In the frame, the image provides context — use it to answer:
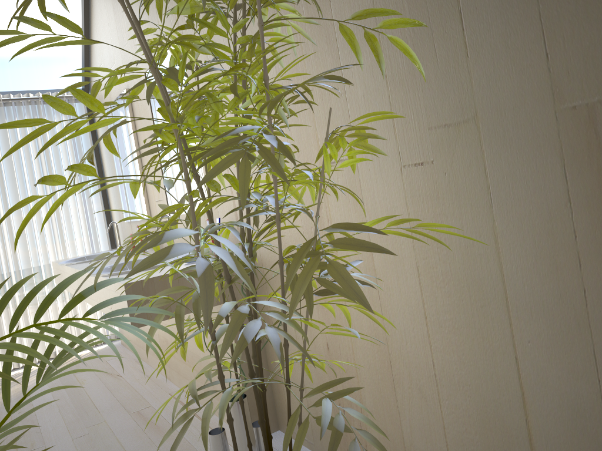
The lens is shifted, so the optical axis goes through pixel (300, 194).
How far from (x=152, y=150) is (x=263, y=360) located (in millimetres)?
1435

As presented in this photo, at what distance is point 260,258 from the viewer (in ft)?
7.08

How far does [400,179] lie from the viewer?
1.38 m

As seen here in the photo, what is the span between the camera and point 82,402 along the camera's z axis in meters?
3.02

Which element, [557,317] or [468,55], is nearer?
[557,317]

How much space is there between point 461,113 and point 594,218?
1.19 ft

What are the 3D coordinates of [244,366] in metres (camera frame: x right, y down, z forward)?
(-0.24, 0.73, 2.19)

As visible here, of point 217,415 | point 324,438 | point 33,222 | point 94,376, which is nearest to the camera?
point 324,438

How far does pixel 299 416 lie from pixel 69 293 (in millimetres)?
3676

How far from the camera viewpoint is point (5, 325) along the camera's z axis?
12.9ft

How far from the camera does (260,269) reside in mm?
2174

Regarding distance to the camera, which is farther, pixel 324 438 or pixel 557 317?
pixel 324 438

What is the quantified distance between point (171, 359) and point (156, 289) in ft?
3.87

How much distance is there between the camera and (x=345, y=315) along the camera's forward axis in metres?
1.24

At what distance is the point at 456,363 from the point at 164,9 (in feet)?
7.24

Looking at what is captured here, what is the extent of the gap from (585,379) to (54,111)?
13.8ft

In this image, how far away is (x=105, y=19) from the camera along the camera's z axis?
365 cm

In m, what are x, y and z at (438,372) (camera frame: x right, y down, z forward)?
(0.36, 0.47, 1.37)

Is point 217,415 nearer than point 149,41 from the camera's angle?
No

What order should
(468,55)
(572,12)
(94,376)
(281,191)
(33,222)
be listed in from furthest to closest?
(33,222), (94,376), (281,191), (468,55), (572,12)

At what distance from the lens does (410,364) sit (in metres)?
1.46

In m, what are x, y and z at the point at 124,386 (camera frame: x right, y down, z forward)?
(-1.08, 1.17, 3.18)

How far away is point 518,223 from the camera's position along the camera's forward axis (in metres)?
1.10
